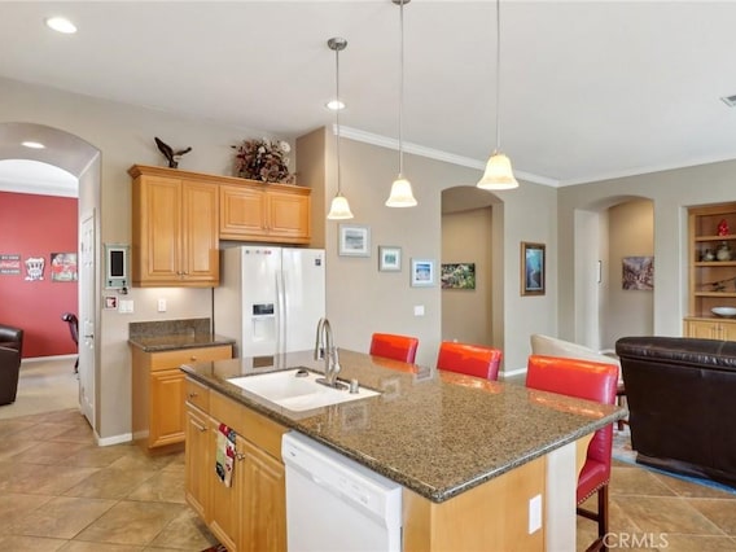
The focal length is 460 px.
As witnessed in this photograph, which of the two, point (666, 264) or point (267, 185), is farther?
point (666, 264)

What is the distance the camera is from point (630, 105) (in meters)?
4.14

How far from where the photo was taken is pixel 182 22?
2641 millimetres

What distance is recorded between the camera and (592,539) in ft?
8.30

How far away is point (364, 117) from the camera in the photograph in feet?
14.0

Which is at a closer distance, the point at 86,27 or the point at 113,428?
the point at 86,27

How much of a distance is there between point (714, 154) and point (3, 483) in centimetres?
784

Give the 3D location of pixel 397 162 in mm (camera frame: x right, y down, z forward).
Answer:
(317, -1259, 5084)

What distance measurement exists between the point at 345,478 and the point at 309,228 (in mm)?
3499

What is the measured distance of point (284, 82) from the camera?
11.4ft

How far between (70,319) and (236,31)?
18.0 ft

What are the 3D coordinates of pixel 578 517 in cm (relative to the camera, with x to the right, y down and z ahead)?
(124, 142, 274)

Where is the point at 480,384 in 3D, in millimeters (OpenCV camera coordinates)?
(551, 535, 2282)

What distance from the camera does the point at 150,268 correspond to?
12.1 ft

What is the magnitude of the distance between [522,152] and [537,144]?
30cm

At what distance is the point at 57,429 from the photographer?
4059mm

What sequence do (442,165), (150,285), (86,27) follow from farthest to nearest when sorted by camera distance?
(442,165) → (150,285) → (86,27)

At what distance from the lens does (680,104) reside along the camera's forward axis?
13.5 feet

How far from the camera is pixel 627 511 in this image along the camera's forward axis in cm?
283

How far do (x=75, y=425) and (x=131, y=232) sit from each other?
1935 mm

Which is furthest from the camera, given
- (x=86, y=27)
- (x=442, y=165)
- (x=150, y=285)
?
(x=442, y=165)

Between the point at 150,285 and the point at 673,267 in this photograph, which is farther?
the point at 673,267

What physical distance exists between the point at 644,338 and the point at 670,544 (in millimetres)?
1280
